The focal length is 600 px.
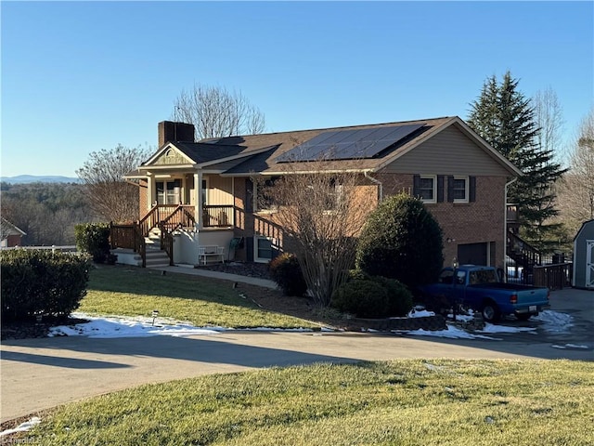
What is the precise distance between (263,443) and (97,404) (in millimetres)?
2061

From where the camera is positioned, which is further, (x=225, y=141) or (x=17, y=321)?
(x=225, y=141)

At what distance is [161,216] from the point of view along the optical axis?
2775 centimetres

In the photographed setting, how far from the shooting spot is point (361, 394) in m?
6.92

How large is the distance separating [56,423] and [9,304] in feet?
18.5

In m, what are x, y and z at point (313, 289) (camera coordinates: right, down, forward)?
(0.45, 1.82, 16.41)

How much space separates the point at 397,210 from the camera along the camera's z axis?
17.8 meters

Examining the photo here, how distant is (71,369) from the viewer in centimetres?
803

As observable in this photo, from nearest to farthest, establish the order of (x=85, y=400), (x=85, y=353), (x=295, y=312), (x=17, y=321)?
(x=85, y=400) → (x=85, y=353) → (x=17, y=321) → (x=295, y=312)

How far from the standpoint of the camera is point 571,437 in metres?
5.61

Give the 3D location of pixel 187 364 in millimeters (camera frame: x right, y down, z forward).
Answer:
(-1577, 2030, 8578)

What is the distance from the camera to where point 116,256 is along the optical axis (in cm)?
2480

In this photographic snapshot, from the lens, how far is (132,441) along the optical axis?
530cm

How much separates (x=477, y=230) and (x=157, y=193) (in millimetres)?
16015

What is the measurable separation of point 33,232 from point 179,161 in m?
30.5

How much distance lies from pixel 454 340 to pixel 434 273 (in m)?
4.55

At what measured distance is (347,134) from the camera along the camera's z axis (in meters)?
25.2

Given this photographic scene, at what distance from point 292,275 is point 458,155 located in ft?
34.1

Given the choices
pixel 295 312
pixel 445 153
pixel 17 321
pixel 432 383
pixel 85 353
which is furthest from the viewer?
pixel 445 153

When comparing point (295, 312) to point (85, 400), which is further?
point (295, 312)

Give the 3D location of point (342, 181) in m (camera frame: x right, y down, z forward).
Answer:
(1.29, -1.16, 16.80)

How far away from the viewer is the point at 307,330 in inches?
521

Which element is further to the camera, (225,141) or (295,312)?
(225,141)
